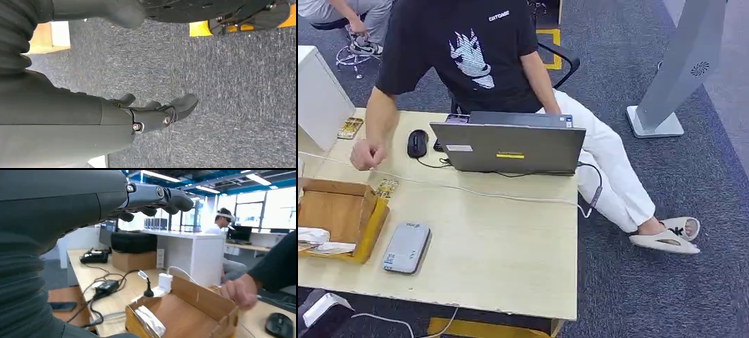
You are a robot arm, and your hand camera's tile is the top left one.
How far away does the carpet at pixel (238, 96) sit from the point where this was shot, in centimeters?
About 53.9 cm.
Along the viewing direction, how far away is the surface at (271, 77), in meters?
About 0.476 m.
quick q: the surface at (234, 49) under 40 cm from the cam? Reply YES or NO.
NO.
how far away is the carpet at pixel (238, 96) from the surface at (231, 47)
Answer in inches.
About 6.3 in.
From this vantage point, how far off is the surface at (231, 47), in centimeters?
About 53.1 cm.
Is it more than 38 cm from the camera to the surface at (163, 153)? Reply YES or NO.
YES.
